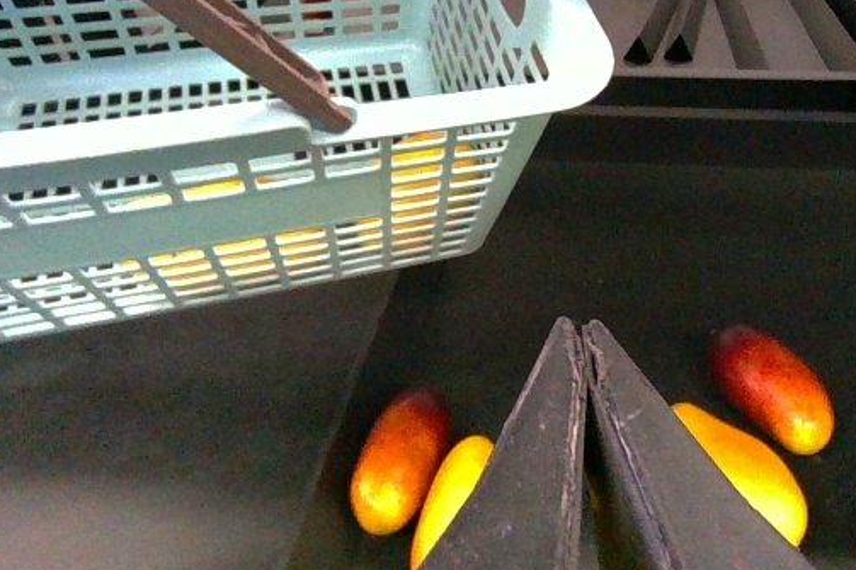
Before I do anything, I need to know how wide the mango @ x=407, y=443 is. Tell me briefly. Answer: I'd say 56 mm.
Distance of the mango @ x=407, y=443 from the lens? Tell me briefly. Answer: It's roughly 494 mm from the lens.
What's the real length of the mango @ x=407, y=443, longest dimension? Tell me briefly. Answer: It comes to about 114 mm.
